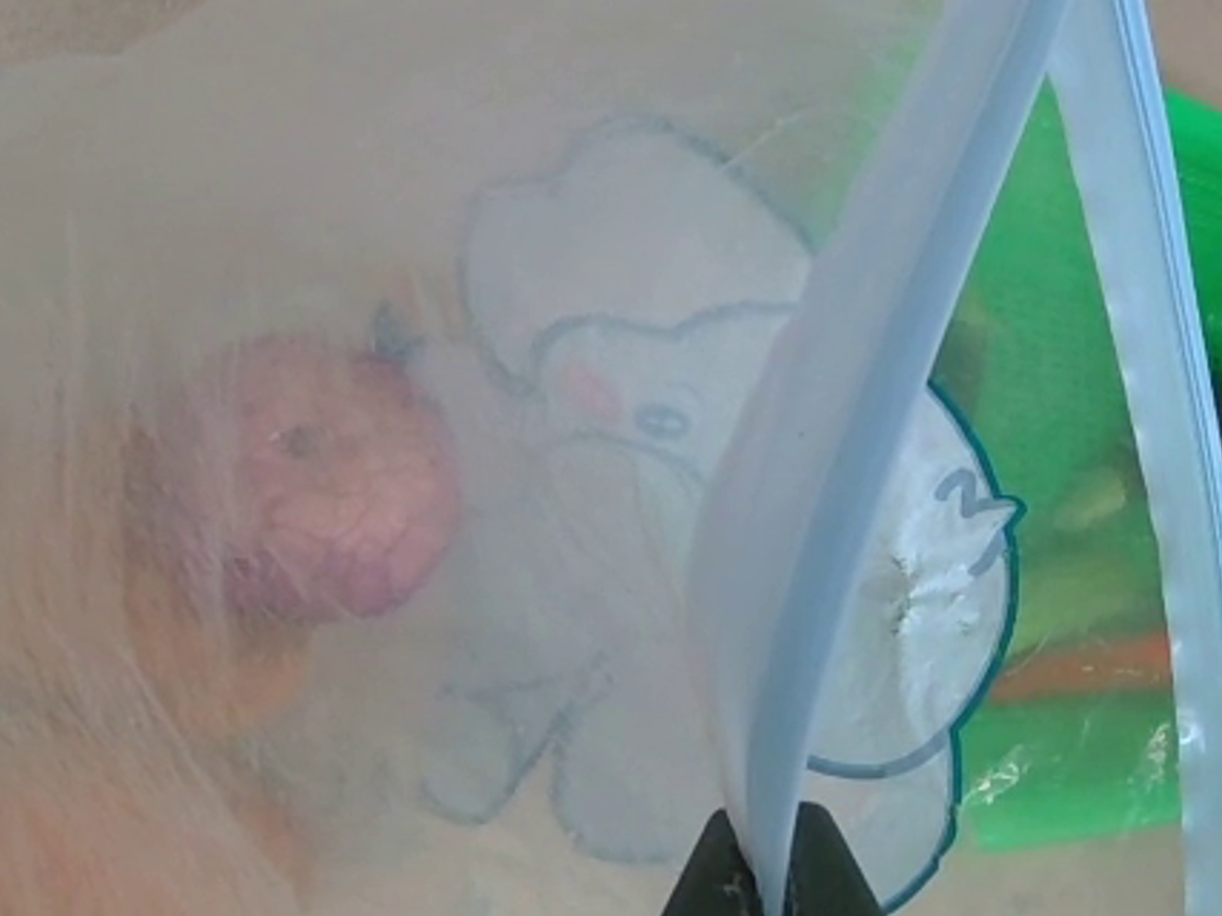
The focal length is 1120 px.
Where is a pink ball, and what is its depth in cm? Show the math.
Position in the image: (307, 499)
Edges: (153, 479), (456, 479)
Span in the image = 456 - 153 = 303 px
Physical span ≈ 8.1 cm
Depth = focal length * physical span / span in the image = 1120 * 8.1 / 303 = 29.9 cm
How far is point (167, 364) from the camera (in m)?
0.298
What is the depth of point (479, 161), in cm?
35.3
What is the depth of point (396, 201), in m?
0.337
